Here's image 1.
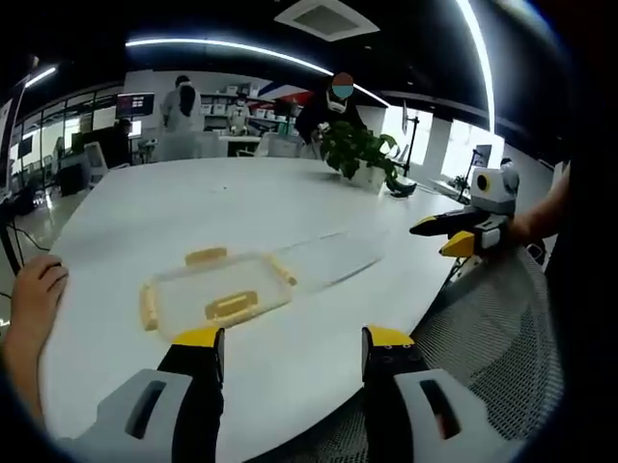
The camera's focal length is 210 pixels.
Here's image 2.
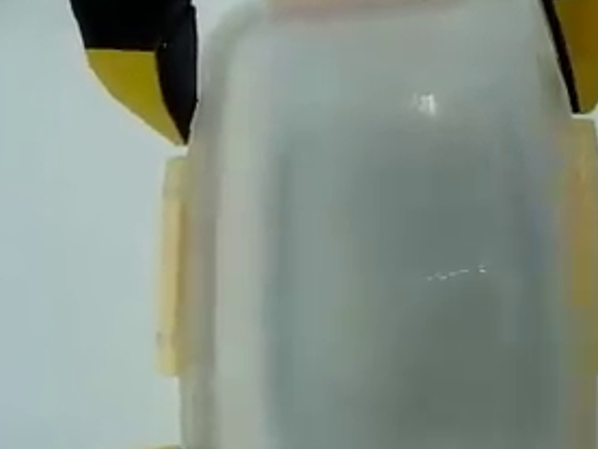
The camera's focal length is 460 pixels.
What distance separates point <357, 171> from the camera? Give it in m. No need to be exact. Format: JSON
{"estimate_m": 0.15}
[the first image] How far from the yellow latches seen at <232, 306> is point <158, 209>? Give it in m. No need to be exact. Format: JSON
{"estimate_m": 0.37}
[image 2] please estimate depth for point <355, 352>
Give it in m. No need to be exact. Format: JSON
{"estimate_m": 0.14}
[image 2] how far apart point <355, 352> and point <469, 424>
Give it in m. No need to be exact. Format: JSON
{"estimate_m": 0.04}
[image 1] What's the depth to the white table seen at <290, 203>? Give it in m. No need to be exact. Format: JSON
{"estimate_m": 0.56}
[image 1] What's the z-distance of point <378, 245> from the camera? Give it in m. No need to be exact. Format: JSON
{"estimate_m": 0.42}
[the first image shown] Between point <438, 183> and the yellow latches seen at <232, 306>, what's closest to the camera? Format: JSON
{"estimate": "yellow latches seen at <232, 306>"}
